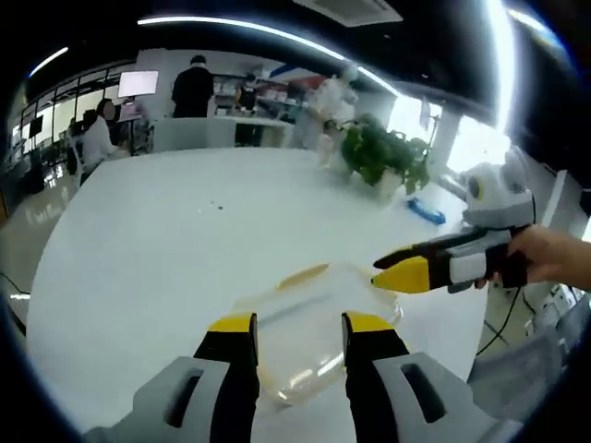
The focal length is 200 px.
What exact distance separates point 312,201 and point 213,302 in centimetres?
38.6

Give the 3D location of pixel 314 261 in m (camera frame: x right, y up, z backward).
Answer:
(0.023, -0.067, -0.338)

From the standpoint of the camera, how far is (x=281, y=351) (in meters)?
0.191

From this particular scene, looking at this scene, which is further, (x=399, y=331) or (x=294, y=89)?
(x=294, y=89)

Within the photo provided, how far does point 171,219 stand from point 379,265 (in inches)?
15.37

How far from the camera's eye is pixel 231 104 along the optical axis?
3.478 m

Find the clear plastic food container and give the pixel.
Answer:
(309,329)

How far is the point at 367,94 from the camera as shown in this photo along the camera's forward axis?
431.8 cm

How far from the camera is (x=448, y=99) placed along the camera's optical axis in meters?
2.884

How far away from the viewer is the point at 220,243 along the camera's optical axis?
0.325m

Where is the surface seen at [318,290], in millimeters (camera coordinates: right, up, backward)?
(26, -101, -284)

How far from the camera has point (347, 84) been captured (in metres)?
1.274

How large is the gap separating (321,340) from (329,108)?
149.9cm

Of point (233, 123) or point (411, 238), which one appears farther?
point (233, 123)

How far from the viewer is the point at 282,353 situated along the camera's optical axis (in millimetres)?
188

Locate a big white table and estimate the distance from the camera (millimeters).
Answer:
(184, 250), 288 millimeters

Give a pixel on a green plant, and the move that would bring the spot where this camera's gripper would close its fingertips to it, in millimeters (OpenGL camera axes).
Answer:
[383, 157], offset (277, 269, -465)

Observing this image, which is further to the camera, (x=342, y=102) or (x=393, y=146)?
(x=342, y=102)

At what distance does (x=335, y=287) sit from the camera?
11.61 inches

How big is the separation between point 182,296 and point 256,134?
326.1cm
